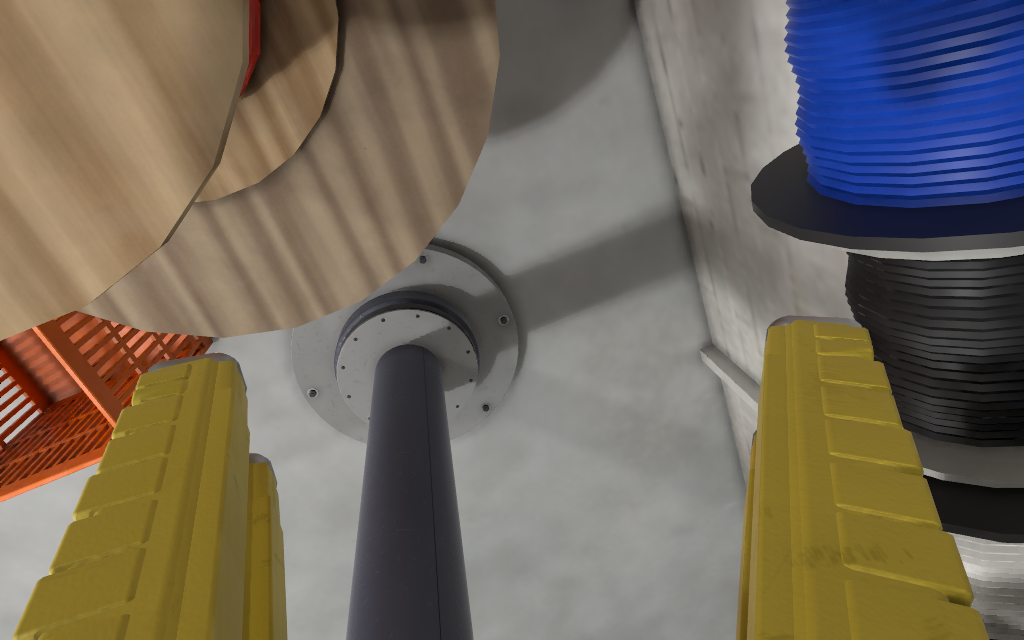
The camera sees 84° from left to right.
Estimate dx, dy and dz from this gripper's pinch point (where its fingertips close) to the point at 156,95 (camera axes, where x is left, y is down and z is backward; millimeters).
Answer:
(174, -134, -139)

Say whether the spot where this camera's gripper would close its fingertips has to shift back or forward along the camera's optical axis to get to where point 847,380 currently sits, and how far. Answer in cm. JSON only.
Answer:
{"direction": "back", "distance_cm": 4.1}

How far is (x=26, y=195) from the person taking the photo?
0.292 m

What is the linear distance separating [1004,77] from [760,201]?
0.140 meters

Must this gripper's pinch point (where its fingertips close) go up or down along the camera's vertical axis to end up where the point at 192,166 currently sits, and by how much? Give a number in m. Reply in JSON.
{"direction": "up", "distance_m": 0.102}

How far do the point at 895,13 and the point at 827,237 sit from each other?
10.9 centimetres

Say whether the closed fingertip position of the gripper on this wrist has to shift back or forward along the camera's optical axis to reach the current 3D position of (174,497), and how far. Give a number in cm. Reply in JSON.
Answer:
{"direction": "back", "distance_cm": 5.5}

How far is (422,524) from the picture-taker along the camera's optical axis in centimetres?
76.3

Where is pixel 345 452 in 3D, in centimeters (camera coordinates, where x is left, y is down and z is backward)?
(43.8, 34.9, -151.1)

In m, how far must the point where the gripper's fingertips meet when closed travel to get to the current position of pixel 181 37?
0.259

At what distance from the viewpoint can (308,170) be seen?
70.3cm

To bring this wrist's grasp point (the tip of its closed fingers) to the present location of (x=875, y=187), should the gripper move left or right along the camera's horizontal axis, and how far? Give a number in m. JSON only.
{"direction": "right", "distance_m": 0.205}

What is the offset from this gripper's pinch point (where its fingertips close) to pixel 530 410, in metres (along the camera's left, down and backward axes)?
(-0.052, 0.223, -1.411)

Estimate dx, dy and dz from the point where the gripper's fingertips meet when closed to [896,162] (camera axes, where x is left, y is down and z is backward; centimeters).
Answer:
(-20.2, -10.5, -15.4)

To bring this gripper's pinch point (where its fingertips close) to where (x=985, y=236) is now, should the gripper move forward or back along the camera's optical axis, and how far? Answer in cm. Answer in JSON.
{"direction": "forward", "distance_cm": 11.8}

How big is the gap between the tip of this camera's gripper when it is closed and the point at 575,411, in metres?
1.466

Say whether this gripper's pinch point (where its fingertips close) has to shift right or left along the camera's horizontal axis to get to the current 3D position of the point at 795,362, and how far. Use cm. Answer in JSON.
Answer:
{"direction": "right", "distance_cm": 5.8}

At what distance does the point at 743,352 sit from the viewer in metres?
1.382

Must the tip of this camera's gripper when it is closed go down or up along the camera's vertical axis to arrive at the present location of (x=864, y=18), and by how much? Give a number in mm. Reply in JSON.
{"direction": "up", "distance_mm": 169}

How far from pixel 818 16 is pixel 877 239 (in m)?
0.122
